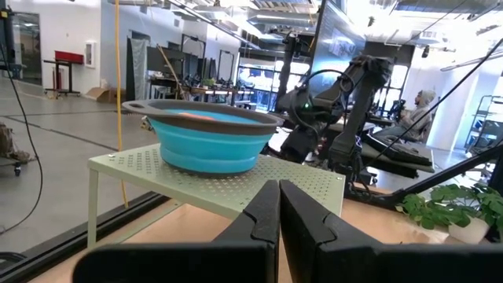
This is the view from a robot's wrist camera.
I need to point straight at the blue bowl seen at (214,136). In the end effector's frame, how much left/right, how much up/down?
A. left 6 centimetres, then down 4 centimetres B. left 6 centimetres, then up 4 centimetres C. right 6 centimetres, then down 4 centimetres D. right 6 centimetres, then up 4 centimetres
A
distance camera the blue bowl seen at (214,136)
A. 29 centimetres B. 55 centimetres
A
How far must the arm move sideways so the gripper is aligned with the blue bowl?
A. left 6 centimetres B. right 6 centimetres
A
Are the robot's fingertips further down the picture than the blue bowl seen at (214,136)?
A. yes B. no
A
